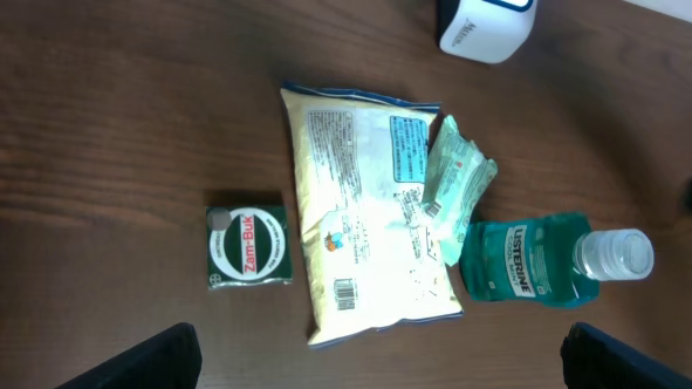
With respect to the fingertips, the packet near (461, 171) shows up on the right side of the frame.
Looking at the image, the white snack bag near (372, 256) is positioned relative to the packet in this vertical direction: down.
